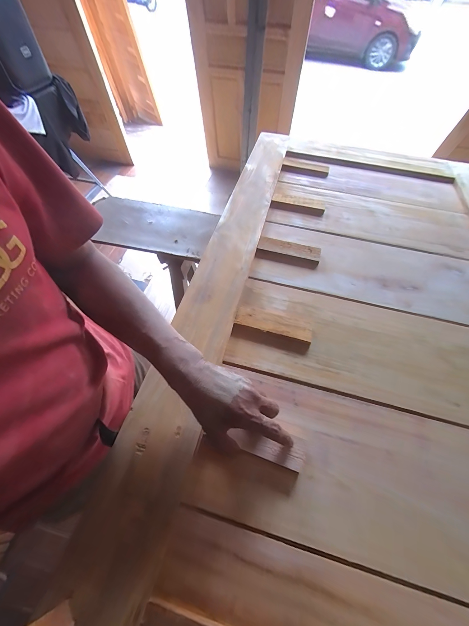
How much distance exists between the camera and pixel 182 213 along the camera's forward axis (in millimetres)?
727

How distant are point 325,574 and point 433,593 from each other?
12.7cm

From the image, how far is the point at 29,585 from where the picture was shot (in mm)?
945

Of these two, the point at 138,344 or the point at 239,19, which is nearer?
the point at 138,344

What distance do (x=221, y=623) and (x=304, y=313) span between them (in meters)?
0.44

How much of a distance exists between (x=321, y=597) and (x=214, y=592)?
0.13 meters

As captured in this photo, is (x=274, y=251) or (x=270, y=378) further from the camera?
(x=274, y=251)

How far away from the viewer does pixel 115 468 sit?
1.124 ft

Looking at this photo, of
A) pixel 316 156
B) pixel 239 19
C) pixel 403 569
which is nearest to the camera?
pixel 403 569

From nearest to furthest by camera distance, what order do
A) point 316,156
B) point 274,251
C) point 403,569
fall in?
point 403,569 < point 274,251 < point 316,156

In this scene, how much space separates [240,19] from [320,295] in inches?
72.52

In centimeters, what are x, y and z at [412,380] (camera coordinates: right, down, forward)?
(31.4, 12.0, 42.9)

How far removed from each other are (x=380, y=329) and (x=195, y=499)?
43.7cm

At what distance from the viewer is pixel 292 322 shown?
475mm

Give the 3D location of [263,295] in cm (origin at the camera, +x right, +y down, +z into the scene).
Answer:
(6.4, -3.9, 52.7)

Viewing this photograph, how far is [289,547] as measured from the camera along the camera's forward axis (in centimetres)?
30.7

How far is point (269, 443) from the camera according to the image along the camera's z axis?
1.167 feet

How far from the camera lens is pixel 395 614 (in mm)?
276

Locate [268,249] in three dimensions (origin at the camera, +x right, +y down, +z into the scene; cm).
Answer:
(8.3, -15.3, 58.7)

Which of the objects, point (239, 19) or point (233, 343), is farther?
point (239, 19)

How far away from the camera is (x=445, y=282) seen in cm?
55.6

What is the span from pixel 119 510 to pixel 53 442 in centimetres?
13.2

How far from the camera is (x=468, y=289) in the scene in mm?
547
